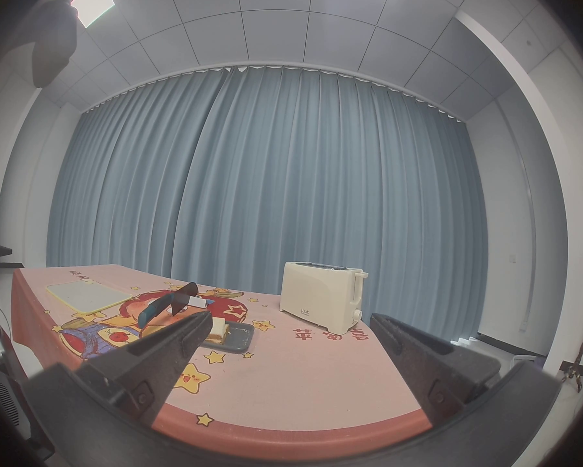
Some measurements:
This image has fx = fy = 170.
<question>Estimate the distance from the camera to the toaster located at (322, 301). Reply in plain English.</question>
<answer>Seen from the camera, the toaster located at (322, 301) lies at a depth of 40.2 cm.</answer>
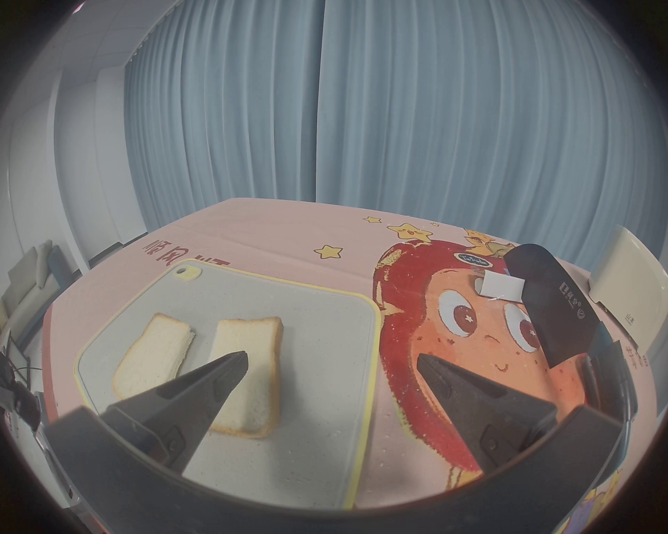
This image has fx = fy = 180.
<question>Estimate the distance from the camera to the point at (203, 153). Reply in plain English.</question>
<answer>Seen from the camera, the point at (203, 153) lies at a depth of 103.3 cm.</answer>
